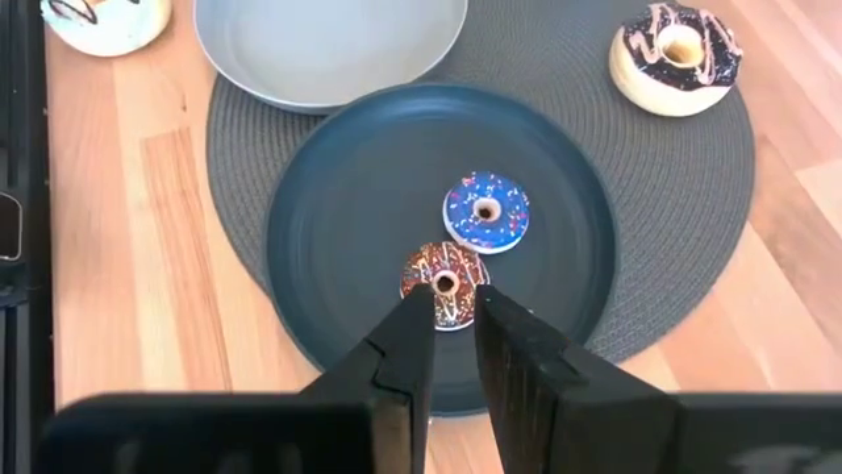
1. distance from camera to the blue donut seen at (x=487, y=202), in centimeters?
25 cm
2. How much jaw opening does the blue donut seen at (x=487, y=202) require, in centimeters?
5 cm
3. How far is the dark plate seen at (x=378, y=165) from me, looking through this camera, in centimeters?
27 cm
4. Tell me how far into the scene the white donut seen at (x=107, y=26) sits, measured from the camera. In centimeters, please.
30 cm
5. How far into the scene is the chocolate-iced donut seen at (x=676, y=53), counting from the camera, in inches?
11 in
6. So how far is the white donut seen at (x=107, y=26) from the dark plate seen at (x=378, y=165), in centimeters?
23 cm
